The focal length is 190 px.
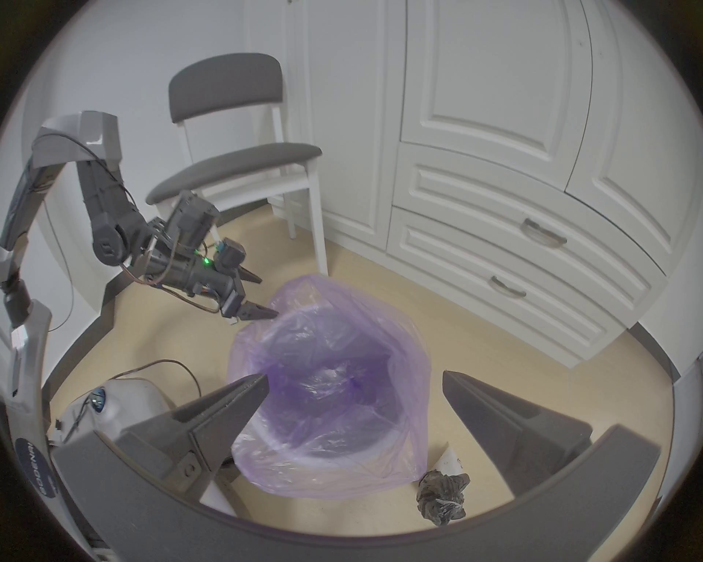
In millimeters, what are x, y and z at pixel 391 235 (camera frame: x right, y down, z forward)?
(131, -152, 614)

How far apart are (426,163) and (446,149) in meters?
0.06

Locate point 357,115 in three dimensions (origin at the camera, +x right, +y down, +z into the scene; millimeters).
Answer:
(17, -464, 429)

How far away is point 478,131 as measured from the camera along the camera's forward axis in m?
0.29

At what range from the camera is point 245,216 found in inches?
43.98

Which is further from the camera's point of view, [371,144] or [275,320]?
[371,144]

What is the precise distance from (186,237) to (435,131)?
0.52 meters

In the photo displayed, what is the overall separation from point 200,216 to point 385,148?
472mm

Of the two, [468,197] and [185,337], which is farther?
[185,337]

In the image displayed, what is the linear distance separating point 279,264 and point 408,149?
618 millimetres

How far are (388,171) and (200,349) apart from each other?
767 millimetres

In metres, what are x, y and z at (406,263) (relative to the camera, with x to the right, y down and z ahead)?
(0.193, -0.062, 0.652)

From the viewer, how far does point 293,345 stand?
28.3 cm

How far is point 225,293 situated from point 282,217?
91.5 cm

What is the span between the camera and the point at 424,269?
604 millimetres

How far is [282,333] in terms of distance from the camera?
0.27 m

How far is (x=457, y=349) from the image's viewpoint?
491mm

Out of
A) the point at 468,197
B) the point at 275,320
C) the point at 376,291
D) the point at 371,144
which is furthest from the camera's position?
the point at 376,291

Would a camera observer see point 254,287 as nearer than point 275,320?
No

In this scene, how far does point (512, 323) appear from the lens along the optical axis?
48.5 centimetres

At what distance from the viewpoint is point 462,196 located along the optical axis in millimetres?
394

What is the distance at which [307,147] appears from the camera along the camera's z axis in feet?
1.18

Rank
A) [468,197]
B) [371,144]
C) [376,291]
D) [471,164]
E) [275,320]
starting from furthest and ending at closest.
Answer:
[376,291] → [371,144] → [468,197] → [471,164] → [275,320]
